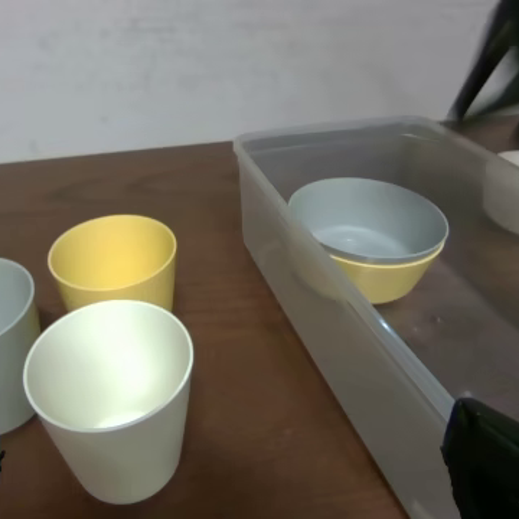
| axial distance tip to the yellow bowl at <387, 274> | 0.21 m |
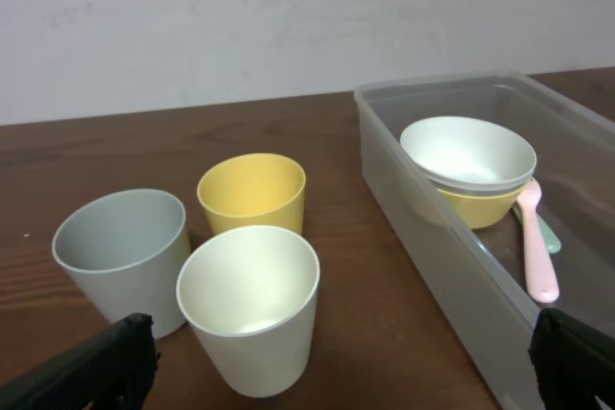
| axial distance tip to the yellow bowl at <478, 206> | 0.22 m |
